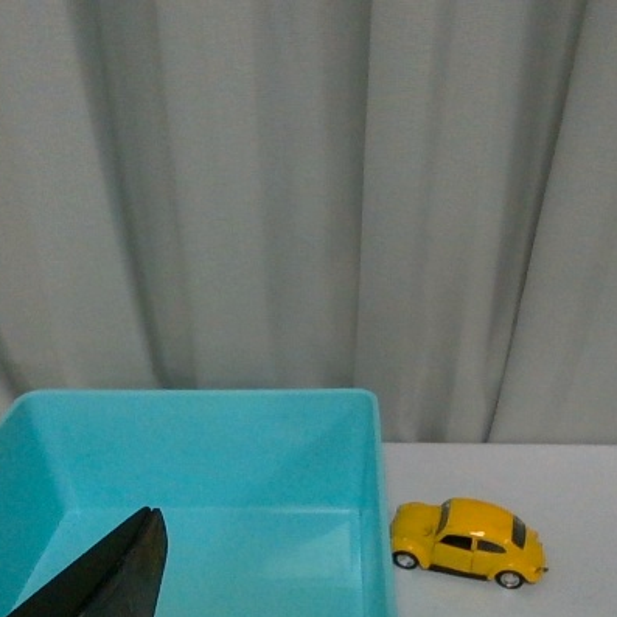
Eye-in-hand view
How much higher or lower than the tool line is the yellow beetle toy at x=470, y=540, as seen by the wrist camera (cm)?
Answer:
down by 22.0
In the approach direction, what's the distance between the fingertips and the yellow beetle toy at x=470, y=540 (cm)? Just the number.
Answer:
21.9
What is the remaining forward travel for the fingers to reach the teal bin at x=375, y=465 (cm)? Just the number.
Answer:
21.6
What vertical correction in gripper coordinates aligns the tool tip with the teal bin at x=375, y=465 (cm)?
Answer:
down by 15.7
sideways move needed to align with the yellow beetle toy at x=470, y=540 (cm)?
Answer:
right by 7.0
